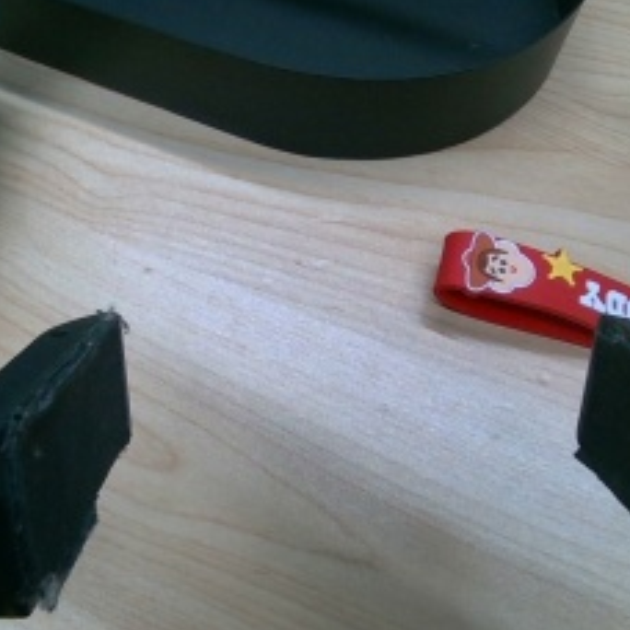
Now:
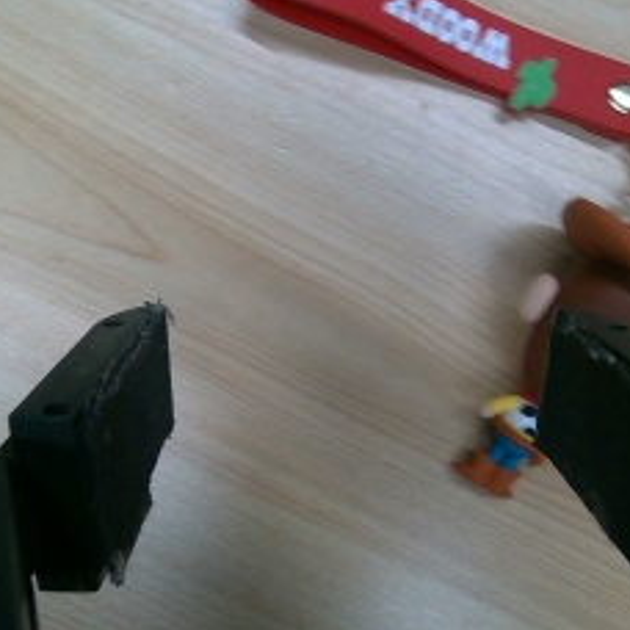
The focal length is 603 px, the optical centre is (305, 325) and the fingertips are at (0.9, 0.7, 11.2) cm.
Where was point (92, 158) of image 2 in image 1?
[295, 455]
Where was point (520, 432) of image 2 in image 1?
out of view
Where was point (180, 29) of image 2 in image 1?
[376, 329]
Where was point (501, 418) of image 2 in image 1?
out of view
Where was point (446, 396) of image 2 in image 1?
out of view
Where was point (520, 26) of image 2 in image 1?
out of view
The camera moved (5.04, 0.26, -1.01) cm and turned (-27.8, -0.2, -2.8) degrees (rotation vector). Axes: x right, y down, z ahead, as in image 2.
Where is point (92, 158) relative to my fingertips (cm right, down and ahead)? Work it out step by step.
Same point in image 1: (295, 455)
Lens distortion: small
Without the rotation = (295, 455) rotated by (27.8, 0.2, 2.8) degrees = (298, 156)
Shift in x = 298 - 92 = 206 px
Pixels from centre = 298 - 305 = -7 px
Depth = (focal length × move right - pixels from centre × move ahead) / shift = (603 × 5.04 - (-7) × (-1.01)) / 206 = (3039.12 - 7.07) / 206 = 3032.05 / 206 = 14.7 cm
Right of the camera = (x - centre x) × depth / focal length = (92 - 305) × 14.7 / 603 = -5.2 cm
Down from the camera = (y - centre y) × depth / focal length = (158 - 325) × 14.7 / 603 = -4.1 cm
Offset = (right, down, depth) - fingertips = (-5.2, -4.1, 14.7) - (0.9, 0.7, 11.2) = (-6.1, -4.8, 3.5) cm
If I closed now, would that point be between the fingertips? no
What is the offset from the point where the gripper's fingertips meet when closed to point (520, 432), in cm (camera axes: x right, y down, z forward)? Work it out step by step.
Same point in image 1: out of view, so can't triangulate
Depth by eye ≈ 13.7 cm
Right of the camera = (x - centre x) × depth / focal length = (520 - 305) × 13.7 / 603 = 4.9 cm
Down from the camera = (y - centre y) × depth / focal length = (432 - 325) × 13.7 / 603 = 2.4 cm
Offset = (right, down, depth) - fingertips = (4.9, 2.4, 13.7) - (0.9, 0.7, 11.2) = (4.0, 1.7, 2.5) cm
If I closed now, would that point be between the fingertips? no
